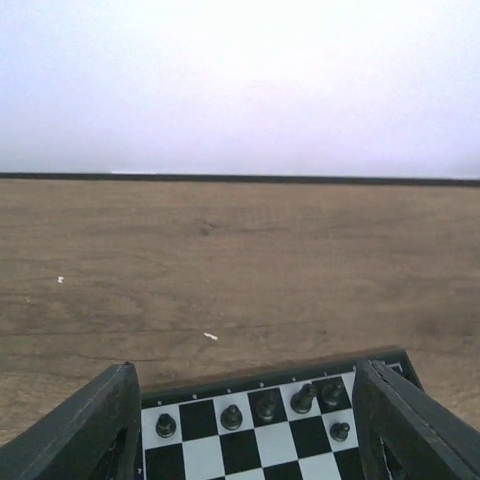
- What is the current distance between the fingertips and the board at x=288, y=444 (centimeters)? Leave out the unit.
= 28.3
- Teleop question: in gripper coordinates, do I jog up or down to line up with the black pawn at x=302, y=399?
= down
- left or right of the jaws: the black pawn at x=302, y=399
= right
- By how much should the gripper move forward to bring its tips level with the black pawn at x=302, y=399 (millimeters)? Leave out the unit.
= 187
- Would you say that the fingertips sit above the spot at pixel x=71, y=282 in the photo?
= no
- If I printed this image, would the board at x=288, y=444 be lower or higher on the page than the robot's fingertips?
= lower
